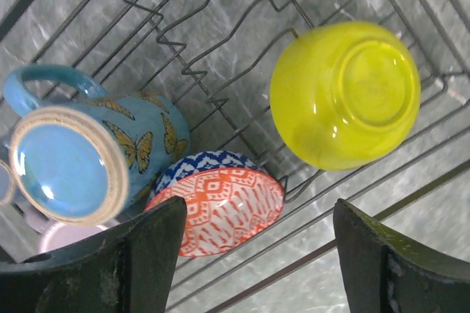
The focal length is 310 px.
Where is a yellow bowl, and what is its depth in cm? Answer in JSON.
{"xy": [346, 85], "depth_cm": 19.1}
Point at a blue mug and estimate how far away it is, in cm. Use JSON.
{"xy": [94, 146], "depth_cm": 18.8}
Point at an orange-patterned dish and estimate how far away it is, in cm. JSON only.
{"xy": [232, 196], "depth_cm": 23.2}
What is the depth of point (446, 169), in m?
0.29
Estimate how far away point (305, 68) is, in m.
0.20
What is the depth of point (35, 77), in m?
0.23
